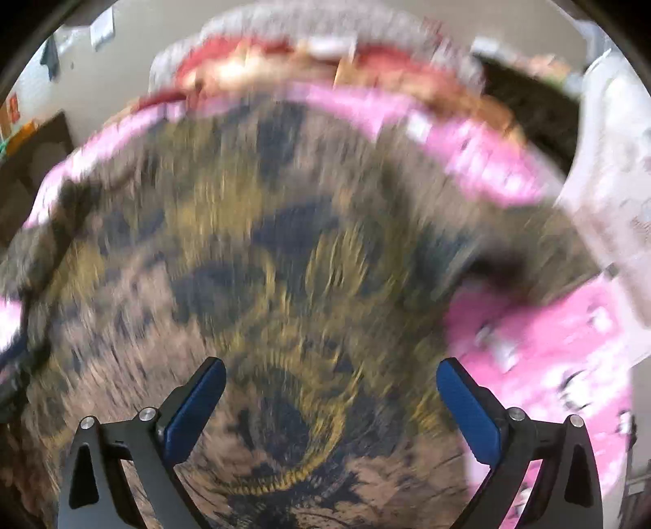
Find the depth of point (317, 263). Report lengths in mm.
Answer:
156 mm
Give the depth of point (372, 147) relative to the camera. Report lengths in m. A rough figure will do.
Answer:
0.20 m
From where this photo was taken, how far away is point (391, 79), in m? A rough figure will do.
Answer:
0.35 m
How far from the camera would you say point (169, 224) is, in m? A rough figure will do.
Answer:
0.17 m
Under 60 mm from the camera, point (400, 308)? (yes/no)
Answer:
no
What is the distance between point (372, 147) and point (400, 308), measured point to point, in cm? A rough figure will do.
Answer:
15 cm
